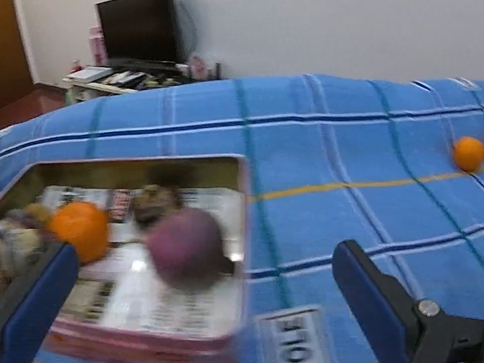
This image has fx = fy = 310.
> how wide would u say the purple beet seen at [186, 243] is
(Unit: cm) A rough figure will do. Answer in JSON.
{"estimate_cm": 4}
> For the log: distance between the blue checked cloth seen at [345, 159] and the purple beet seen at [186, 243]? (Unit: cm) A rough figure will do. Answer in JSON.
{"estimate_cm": 19}
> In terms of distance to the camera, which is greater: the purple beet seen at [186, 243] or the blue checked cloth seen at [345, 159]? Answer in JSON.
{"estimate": "blue checked cloth"}
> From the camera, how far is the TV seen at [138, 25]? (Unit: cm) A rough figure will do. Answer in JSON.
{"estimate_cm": 177}
